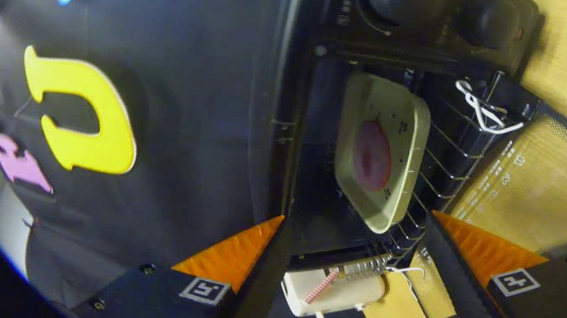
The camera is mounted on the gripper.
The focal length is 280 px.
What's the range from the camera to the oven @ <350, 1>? around 3.9 in
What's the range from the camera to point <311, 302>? around 13.7 in
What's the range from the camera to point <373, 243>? around 10.2 in
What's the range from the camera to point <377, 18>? around 4.2 in
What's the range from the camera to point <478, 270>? around 3.0 in
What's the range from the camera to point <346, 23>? around 4.3 in
